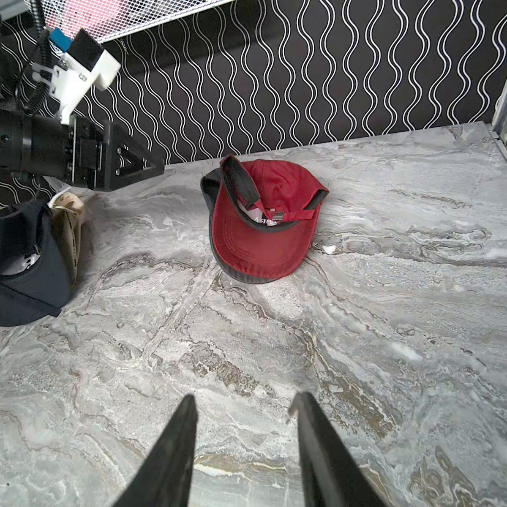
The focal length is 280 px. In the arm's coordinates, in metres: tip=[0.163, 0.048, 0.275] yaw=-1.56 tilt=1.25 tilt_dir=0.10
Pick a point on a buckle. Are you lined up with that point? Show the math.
Buckle: pixel (276, 216)
Spot straight below the gripper: (317, 499)
Error right in the picture ≈ -0.013 m
Error up in the picture ≈ 0.361 m
Picture right, in the arm's axes = (cos(yaw), sin(yaw)) = (cos(-1.56), sin(-1.56)) = (0.011, -1.000)
Picture up, in the arm's axes = (-sin(yaw), cos(yaw)) = (1.000, 0.011)
Move = error right × picture right + error up × picture up = -0.013 × (0.011, -1.000) + 0.361 × (1.000, 0.011) = (0.361, 0.017) m
Target = tip + move = (0.163, 0.048) + (0.361, 0.017) = (0.524, 0.065) m
Length of the move = √(0.361² + 0.017²) = 0.361 m
Lined up (within 0.02 m)? 0.361 ≥ 0.02, so no
